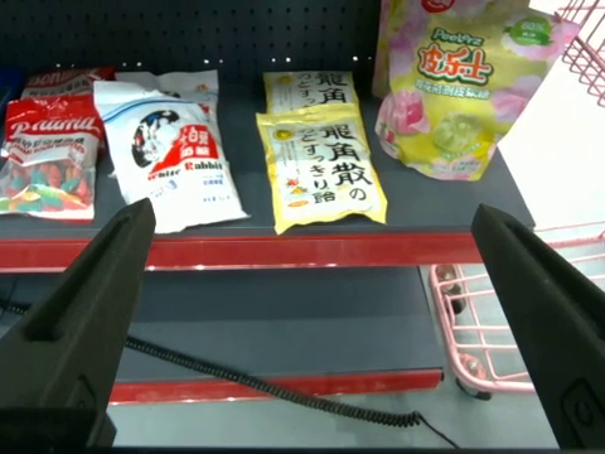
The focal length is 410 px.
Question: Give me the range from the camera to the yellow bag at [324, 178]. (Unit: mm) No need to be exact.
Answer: Approx. 469 mm

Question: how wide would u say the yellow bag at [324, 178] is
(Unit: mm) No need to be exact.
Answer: Approx. 120 mm

